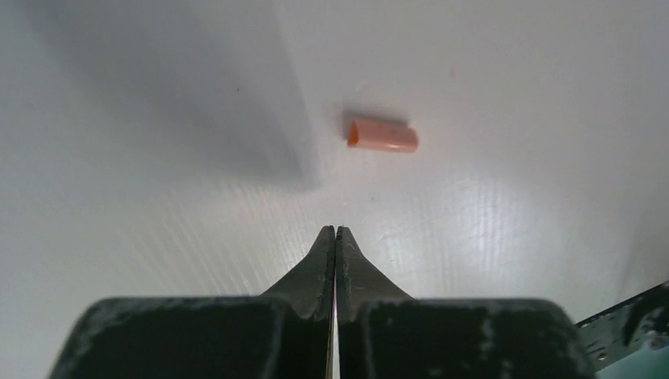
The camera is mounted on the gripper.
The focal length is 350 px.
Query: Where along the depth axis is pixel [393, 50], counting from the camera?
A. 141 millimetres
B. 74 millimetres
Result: A. 141 millimetres
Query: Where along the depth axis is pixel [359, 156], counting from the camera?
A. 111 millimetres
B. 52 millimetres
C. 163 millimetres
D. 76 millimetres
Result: C. 163 millimetres
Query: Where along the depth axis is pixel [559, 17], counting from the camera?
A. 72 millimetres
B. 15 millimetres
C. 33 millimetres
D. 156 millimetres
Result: D. 156 millimetres
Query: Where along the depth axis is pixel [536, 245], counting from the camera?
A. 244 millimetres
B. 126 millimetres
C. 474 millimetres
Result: A. 244 millimetres
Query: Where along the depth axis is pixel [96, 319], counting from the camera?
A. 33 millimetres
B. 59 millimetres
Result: A. 33 millimetres
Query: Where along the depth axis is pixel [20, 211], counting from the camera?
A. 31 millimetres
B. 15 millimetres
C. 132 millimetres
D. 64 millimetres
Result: C. 132 millimetres
